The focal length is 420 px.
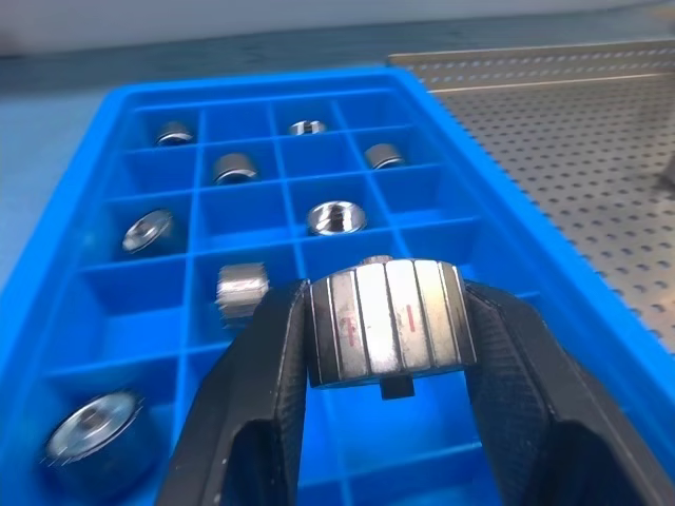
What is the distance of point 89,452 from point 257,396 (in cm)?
11.6

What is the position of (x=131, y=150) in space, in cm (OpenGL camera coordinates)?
(-14.2, 7.3, -27.9)

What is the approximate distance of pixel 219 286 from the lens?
19.7cm

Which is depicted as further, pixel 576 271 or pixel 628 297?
pixel 628 297

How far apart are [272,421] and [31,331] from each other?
14.1 cm

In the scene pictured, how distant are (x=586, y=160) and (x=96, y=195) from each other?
0.39 meters

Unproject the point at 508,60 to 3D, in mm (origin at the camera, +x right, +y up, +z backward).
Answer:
(193, 222, -461)

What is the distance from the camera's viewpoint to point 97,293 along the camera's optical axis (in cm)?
20.4

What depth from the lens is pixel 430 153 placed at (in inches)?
11.32

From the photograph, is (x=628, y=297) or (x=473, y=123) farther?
(x=473, y=123)

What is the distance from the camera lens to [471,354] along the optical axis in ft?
0.28

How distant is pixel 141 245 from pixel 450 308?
0.20 m

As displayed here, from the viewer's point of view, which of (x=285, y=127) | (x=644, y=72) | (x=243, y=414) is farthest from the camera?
(x=644, y=72)

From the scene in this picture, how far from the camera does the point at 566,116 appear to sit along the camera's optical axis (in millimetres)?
435

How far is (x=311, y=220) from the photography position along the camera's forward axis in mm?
249

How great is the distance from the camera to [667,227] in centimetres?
29.9

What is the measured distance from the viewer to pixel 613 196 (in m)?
0.33

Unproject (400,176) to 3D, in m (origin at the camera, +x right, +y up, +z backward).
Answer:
(0.040, 0.052, -0.269)

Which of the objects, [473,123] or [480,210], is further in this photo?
[473,123]

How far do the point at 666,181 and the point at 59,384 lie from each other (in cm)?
44.3

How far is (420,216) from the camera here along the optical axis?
28.0 centimetres

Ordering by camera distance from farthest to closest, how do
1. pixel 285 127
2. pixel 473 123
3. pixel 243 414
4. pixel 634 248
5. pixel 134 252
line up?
pixel 473 123
pixel 285 127
pixel 634 248
pixel 134 252
pixel 243 414

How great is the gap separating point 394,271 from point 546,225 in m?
0.14
